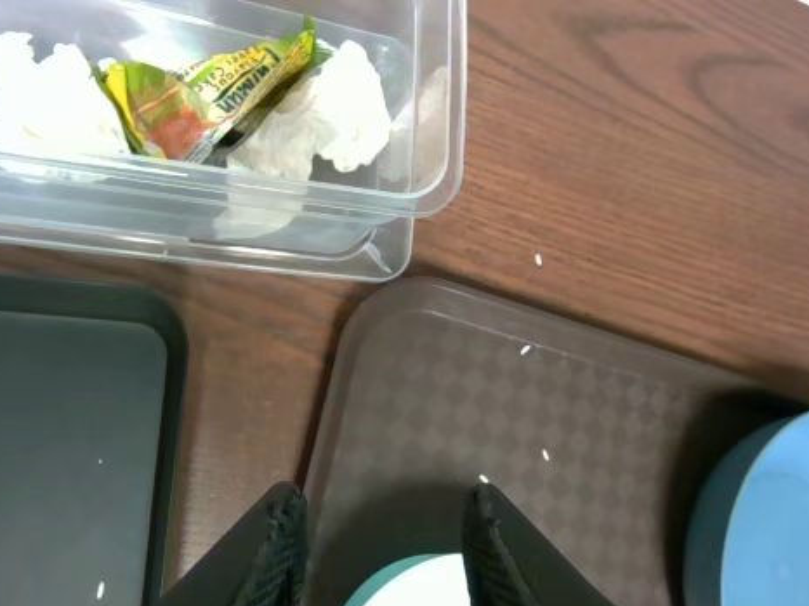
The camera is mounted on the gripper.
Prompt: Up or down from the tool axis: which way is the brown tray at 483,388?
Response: down

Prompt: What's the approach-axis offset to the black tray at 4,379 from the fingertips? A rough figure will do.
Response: 13 centimetres

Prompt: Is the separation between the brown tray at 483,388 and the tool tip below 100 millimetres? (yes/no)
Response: no

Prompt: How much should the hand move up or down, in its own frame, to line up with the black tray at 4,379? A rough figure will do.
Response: 6 centimetres down

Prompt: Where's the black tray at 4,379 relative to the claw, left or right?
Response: left

